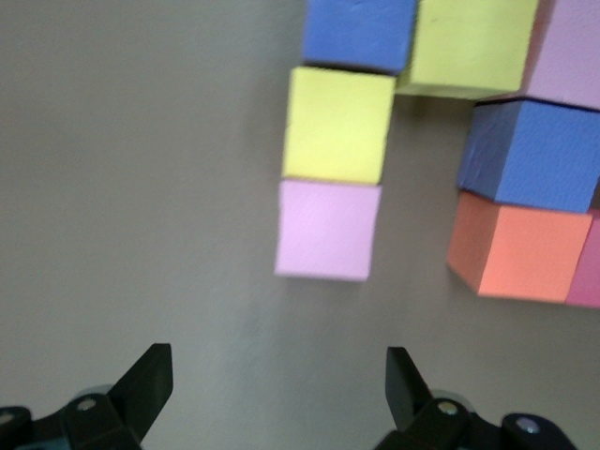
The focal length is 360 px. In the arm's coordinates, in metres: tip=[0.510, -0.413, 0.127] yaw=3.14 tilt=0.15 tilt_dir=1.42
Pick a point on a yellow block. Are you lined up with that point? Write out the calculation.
Yellow block: pixel (338, 110)
Going straight down, the gripper lands at: (293, 266)
Error right in the picture ≈ 0.032 m
Error up in the picture ≈ 0.116 m
Picture right, in the arm's axes = (cos(yaw), sin(yaw)) = (cos(3.14), sin(3.14)) = (-1.000, 0.002)
Picture up, in the arm's axes = (-sin(yaw), cos(yaw)) = (-0.002, -1.000)
Move = error right × picture right + error up × picture up = 0.032 × (-1.000, 0.002) + 0.116 × (-0.002, -1.000) = (-0.032, -0.116) m
Target = tip + move = (0.510, -0.413) + (-0.032, -0.116) = (0.478, -0.529) m
Distance to move = √((-0.032)² + (-0.116)²) = 0.120 m
Lined up (within 0.02 m)? 0.120 ≥ 0.02, so no
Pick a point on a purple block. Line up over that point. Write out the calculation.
Purple block: pixel (325, 219)
Going straight down, the gripper lands at: (293, 266)
Error right in the picture ≈ 0.024 m
Error up in the picture ≈ 0.052 m
Picture right, in the arm's axes = (cos(yaw), sin(yaw)) = (cos(3.14), sin(3.14)) = (-1.000, 0.002)
Picture up, in the arm's axes = (-sin(yaw), cos(yaw)) = (-0.002, -1.000)
Move = error right × picture right + error up × picture up = 0.024 × (-1.000, 0.002) + 0.052 × (-0.002, -1.000) = (-0.024, -0.052) m
Target = tip + move = (0.510, -0.413) + (-0.024, -0.052) = (0.486, -0.465) m
Distance to move = √((-0.024)² + (-0.052)²) = 0.057 m
Already lined up (within 0.02 m)? 0.057 ≥ 0.02, so no
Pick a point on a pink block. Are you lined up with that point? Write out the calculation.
Pink block: pixel (584, 294)
Going straight down, the gripper lands at: (293, 266)
Error right in the picture ≈ 0.194 m
Error up in the picture ≈ -0.002 m
Picture right, in the arm's axes = (cos(yaw), sin(yaw)) = (cos(3.14), sin(3.14)) = (-1.000, 0.002)
Picture up, in the arm's axes = (-sin(yaw), cos(yaw)) = (-0.002, -1.000)
Move = error right × picture right + error up × picture up = 0.194 × (-1.000, 0.002) + (-0.002) × (-0.002, -1.000) = (-0.194, 0.002) m
Target = tip + move = (0.510, -0.413) + (-0.194, 0.002) = (0.316, -0.411) m
Distance to move = √((-0.194)² + 0.002²) = 0.194 m
Lined up (within 0.02 m)? 0.194 ≥ 0.02, so no
